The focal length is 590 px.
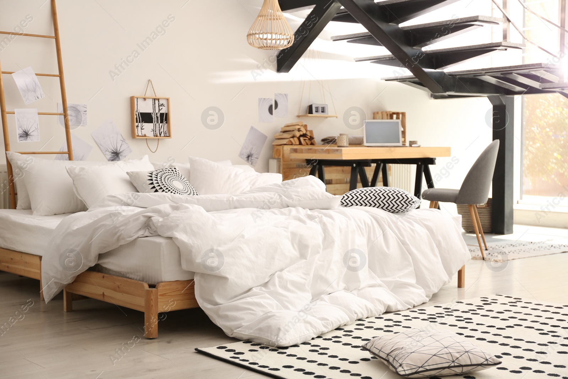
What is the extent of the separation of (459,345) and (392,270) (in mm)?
1121

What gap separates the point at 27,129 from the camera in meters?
4.27

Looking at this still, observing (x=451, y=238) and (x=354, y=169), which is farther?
(x=354, y=169)

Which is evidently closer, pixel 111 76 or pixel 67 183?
pixel 67 183

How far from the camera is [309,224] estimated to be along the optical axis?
2.93m

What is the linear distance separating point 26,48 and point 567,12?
15.6ft

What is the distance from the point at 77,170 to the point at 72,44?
3.94 feet

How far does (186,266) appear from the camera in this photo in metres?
2.54

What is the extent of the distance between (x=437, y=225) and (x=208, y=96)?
101 inches

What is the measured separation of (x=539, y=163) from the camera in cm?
696

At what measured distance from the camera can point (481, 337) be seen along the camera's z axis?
2498 millimetres

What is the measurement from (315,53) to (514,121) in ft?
7.91

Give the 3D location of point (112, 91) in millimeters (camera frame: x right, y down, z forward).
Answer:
(-1353, -771, 4672)

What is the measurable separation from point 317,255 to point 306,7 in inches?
126

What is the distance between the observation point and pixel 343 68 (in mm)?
6168

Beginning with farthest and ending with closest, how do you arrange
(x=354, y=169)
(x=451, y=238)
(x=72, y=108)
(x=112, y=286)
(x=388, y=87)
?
(x=388, y=87)
(x=354, y=169)
(x=72, y=108)
(x=451, y=238)
(x=112, y=286)

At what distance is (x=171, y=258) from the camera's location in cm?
255

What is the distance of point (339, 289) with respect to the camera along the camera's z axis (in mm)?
2902

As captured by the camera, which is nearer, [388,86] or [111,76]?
[111,76]

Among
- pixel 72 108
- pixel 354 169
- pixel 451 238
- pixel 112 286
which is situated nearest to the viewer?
pixel 112 286

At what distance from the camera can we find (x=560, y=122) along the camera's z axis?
6703 mm

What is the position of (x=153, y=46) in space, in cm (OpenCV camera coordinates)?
(-107, -117, 488)

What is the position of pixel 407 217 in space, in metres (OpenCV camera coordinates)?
(0.71, 0.16, 3.40)
